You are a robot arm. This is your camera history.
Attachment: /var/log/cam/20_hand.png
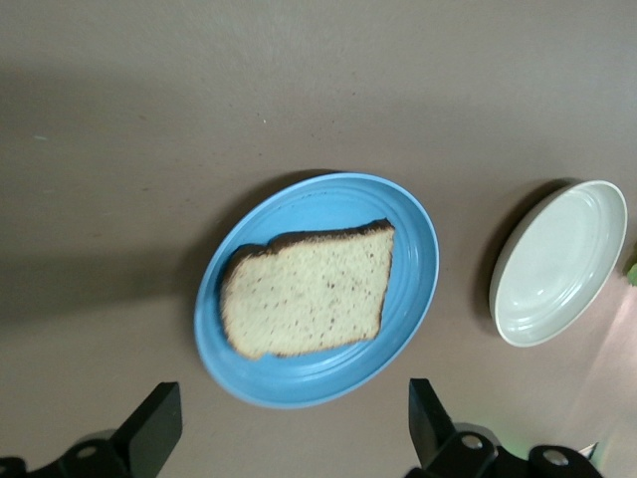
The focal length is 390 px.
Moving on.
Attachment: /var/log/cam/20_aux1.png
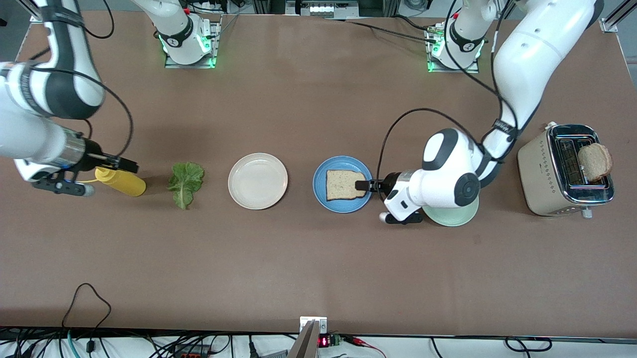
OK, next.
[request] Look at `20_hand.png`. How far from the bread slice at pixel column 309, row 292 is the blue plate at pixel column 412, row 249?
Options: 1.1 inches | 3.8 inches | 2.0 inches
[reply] 3.8 inches
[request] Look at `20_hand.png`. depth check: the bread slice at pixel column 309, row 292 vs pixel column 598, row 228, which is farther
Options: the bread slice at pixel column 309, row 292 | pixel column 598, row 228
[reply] pixel column 598, row 228
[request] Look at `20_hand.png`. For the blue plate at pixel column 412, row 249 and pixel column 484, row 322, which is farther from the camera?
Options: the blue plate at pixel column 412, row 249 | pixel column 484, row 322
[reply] pixel column 484, row 322
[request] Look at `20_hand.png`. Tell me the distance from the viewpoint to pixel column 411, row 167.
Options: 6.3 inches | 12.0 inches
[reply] 12.0 inches
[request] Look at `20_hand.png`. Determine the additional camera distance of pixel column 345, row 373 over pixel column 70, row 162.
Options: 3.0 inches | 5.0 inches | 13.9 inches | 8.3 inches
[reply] 5.0 inches
